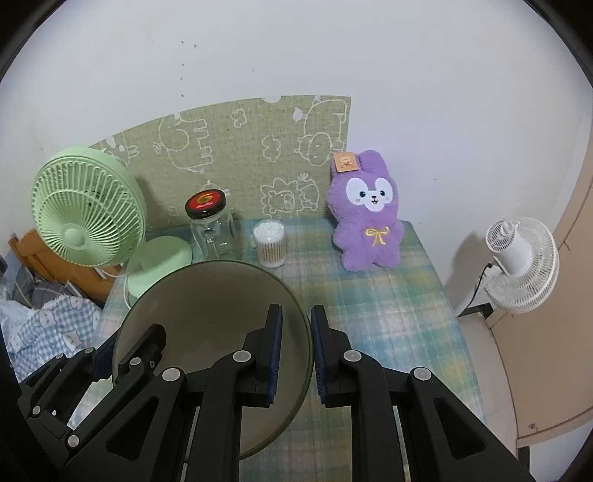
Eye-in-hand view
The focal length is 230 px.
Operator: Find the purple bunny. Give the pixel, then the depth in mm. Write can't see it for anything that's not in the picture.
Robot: (x=370, y=211), 369mm
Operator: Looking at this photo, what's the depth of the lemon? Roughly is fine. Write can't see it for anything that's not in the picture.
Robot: can't see it
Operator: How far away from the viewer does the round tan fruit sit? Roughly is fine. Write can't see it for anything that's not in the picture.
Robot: can't see it
